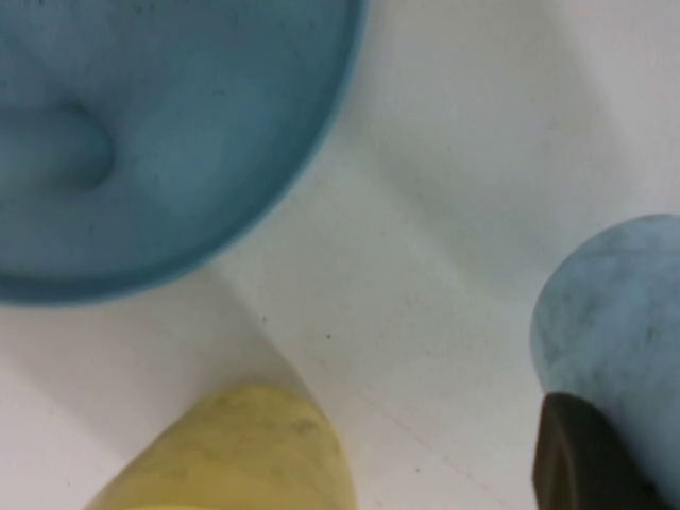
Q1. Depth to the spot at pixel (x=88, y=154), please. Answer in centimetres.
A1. Estimated at 18.2 centimetres.

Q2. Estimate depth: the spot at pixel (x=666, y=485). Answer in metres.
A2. Approximately 0.092 metres.

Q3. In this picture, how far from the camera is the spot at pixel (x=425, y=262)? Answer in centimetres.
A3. Roughly 20.7 centimetres from the viewpoint.

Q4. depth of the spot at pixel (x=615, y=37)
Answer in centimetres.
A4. 19.7 centimetres.

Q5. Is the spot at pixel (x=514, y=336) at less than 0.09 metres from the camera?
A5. Nope

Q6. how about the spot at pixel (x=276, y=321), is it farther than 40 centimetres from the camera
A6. Nope

